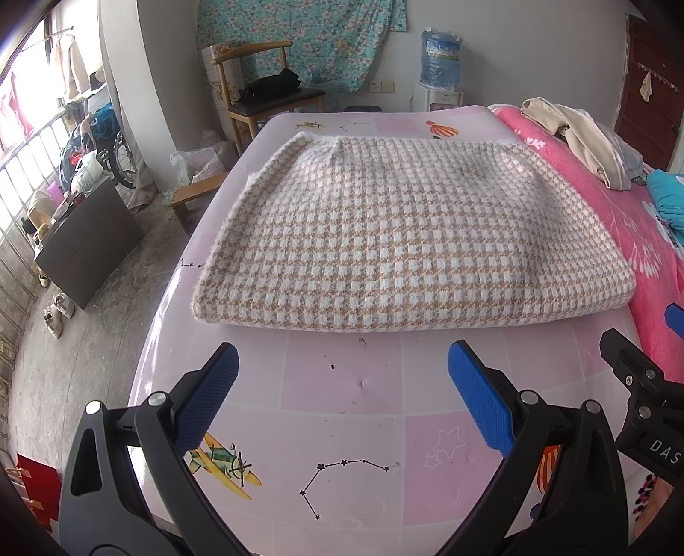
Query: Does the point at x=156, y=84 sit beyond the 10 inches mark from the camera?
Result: yes
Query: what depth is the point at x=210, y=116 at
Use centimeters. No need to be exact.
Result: 132 centimeters
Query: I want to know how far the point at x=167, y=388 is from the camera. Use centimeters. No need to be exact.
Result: 19 centimeters
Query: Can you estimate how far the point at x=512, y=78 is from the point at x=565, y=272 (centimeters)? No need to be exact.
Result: 203 centimeters
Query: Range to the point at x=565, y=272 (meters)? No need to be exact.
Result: 0.18 meters
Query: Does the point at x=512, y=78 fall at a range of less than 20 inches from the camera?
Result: no
